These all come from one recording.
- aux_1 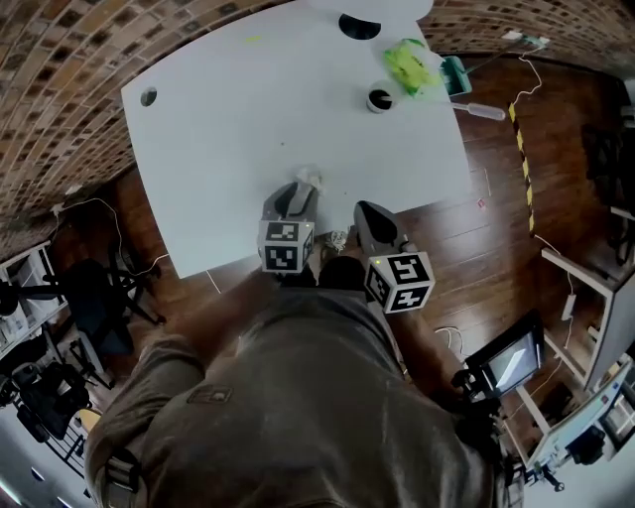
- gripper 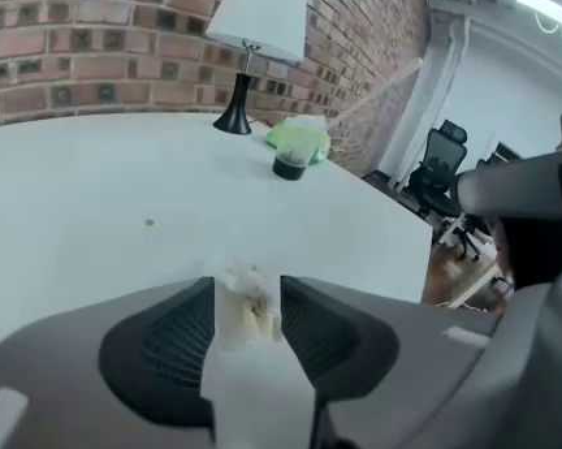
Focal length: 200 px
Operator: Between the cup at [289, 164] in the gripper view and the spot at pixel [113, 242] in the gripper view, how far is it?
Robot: 24.5 cm
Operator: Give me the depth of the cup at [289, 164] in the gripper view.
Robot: 28.8 cm
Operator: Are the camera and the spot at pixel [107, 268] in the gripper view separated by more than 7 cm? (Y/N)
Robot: Y
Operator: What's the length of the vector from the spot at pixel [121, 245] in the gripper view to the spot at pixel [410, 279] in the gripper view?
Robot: 30.2 cm
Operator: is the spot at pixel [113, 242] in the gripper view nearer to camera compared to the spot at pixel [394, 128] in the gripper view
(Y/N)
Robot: Y
